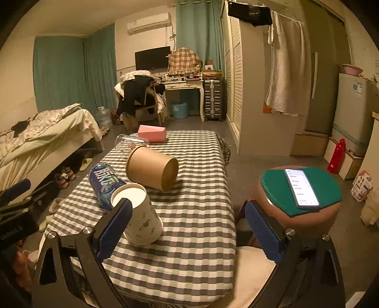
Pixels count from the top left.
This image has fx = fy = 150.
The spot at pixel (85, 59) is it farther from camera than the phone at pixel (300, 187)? Yes
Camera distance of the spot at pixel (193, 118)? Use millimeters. Depth: 2581 mm.
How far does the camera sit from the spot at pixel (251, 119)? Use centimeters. I'd say 120.0 cm.
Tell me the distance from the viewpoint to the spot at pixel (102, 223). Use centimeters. Somewhere near 6.9 cm.
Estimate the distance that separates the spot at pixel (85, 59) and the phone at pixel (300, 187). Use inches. About 169.0 in, straight-line.
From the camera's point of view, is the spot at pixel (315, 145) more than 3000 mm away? No
